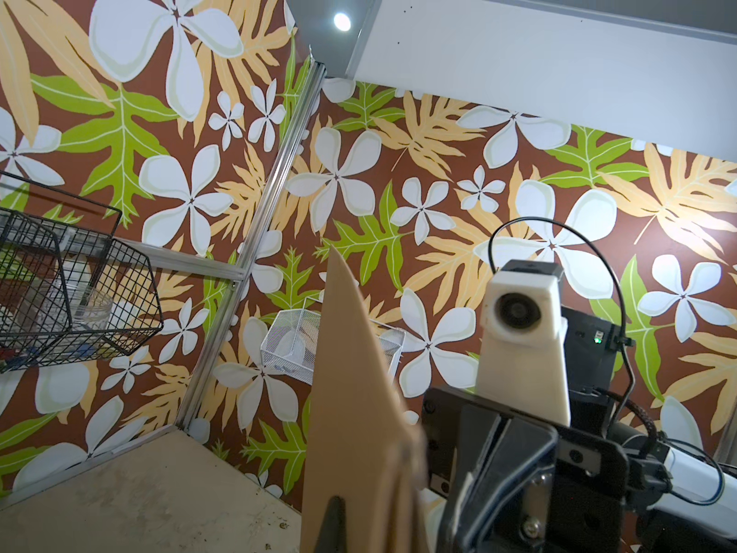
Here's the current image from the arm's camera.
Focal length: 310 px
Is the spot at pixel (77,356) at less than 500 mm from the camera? yes
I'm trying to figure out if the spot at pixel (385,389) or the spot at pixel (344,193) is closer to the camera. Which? the spot at pixel (385,389)
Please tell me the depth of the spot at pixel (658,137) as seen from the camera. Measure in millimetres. 641 mm
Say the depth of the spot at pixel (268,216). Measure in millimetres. 789 mm
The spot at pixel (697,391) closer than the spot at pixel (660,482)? no
